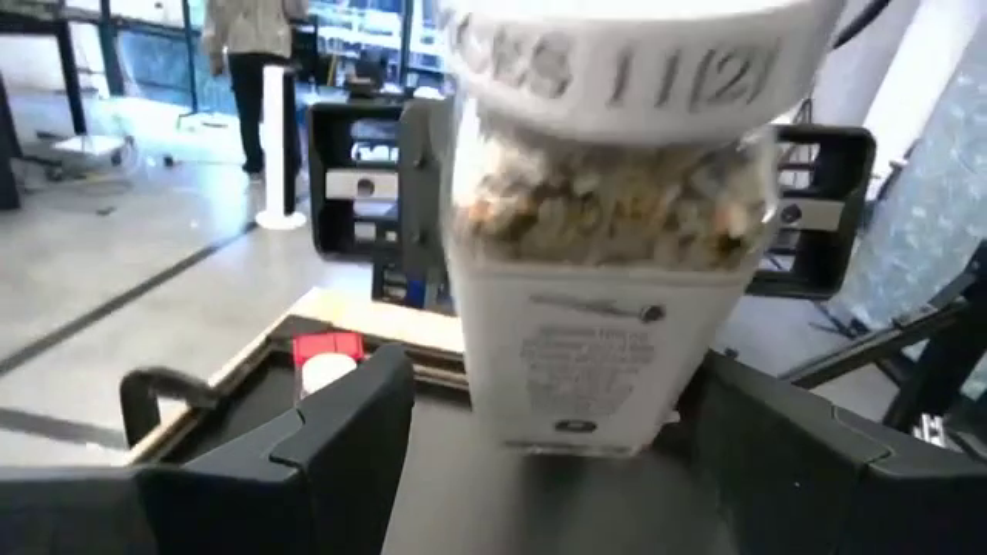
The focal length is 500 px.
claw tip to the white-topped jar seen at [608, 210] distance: 0.051 m
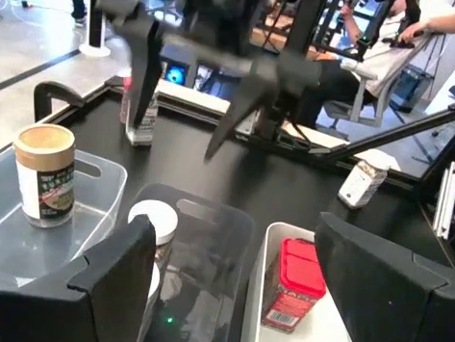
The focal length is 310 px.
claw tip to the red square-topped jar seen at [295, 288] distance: 0.239 m
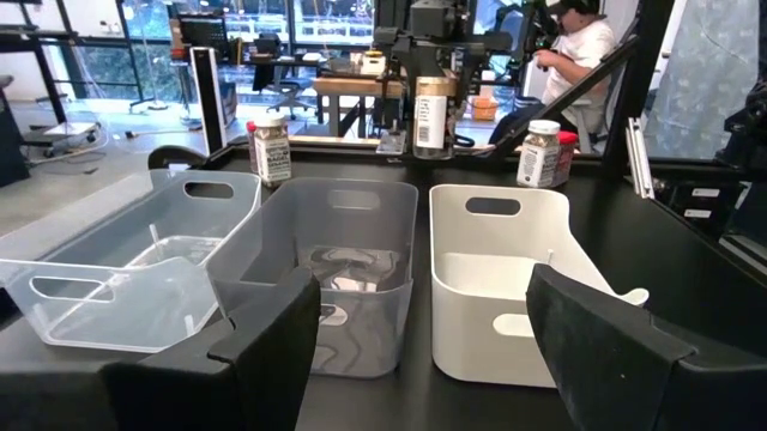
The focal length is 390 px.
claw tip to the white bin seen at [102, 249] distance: 0.446 m
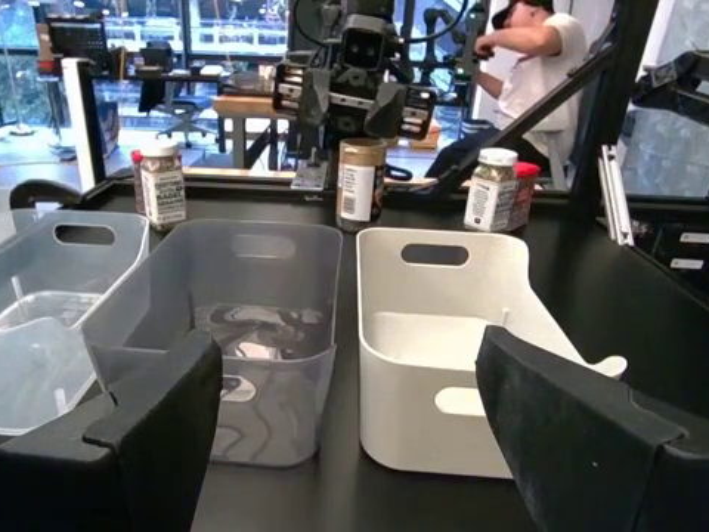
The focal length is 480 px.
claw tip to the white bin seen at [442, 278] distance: 0.350 m
